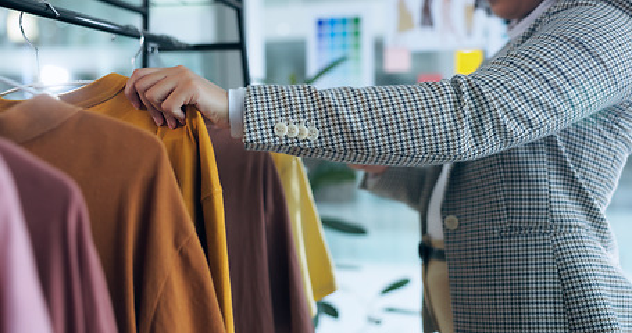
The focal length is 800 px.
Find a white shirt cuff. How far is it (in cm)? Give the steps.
Position in the image: (236, 111)
Opposite edges: (235, 138), (238, 88)
Apparent span = sqrt((238 - 235)**2 + (138 - 88)**2) = 50 px
Actual span ~ 7.0 cm
Depth = focal length * actual span / apparent span = 800 * 7.0 / 50 = 112.0 cm
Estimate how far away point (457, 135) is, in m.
1.112
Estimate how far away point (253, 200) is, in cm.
132.5
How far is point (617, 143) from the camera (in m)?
1.390
